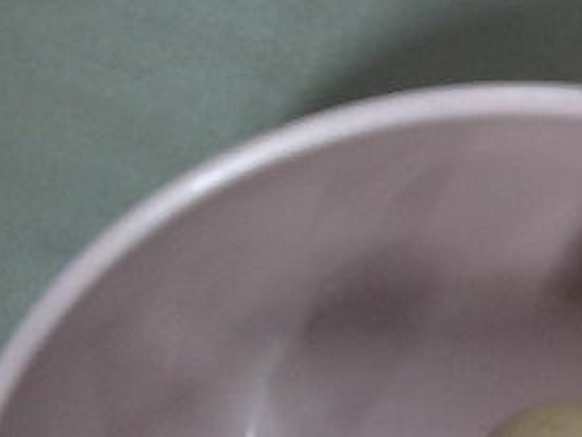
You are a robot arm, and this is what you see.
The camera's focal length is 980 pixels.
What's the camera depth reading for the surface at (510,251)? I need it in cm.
About 14 cm.
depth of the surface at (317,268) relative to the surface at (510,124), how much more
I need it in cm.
Depth difference is 5 cm.
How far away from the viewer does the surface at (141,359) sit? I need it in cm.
Looks like 14 cm.
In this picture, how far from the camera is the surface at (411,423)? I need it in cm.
Roughly 16 cm from the viewpoint.
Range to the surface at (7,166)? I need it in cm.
Estimated at 17 cm.
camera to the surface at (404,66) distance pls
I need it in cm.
The camera is 15 cm from the surface at (404,66).
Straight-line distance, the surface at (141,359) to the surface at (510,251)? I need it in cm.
They're about 5 cm apart.
